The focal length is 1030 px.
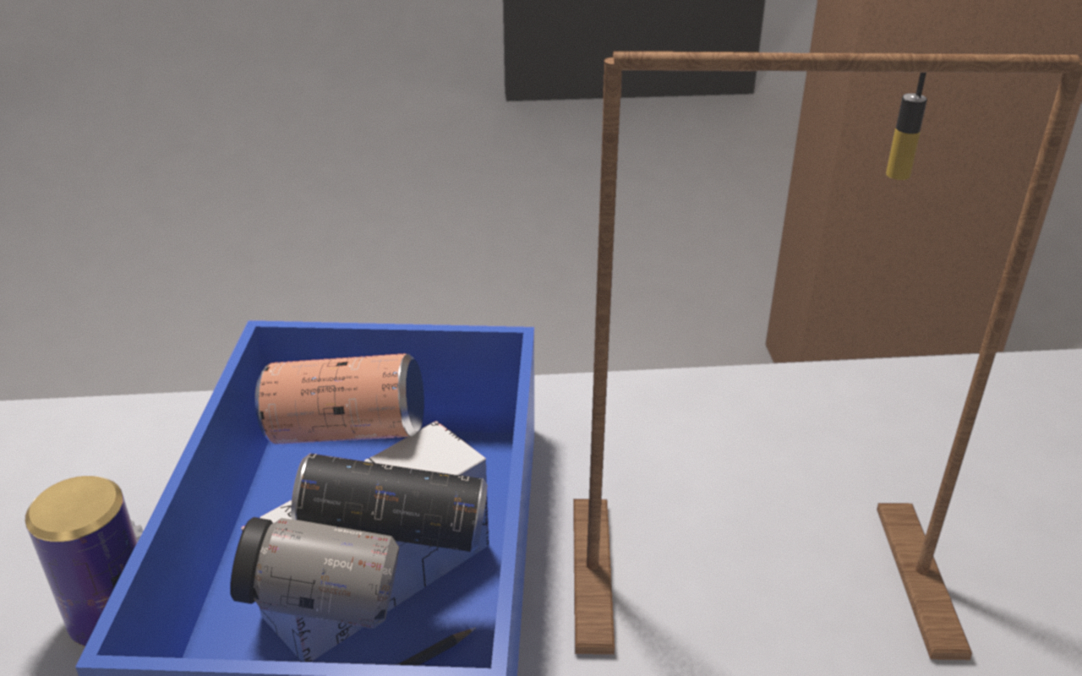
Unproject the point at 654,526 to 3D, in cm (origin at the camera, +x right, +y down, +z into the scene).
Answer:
(9.8, 16.2, 88.5)

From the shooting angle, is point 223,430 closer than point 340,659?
No

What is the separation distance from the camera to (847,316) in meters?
2.080

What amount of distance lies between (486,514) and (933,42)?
1344mm

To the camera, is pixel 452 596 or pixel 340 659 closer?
pixel 340 659

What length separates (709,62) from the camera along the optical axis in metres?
0.590

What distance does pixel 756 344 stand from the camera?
2391mm

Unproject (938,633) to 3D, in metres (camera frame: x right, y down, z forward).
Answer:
(0.301, 0.223, 0.775)

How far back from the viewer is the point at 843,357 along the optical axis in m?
2.138

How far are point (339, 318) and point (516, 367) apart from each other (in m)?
1.613

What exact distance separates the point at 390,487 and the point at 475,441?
259 millimetres

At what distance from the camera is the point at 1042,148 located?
0.619m

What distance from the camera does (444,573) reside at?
83.3cm

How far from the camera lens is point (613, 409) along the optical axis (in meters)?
1.019

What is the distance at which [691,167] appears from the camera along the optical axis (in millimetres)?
3184

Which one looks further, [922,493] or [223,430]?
[922,493]

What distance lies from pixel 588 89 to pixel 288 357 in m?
2.861
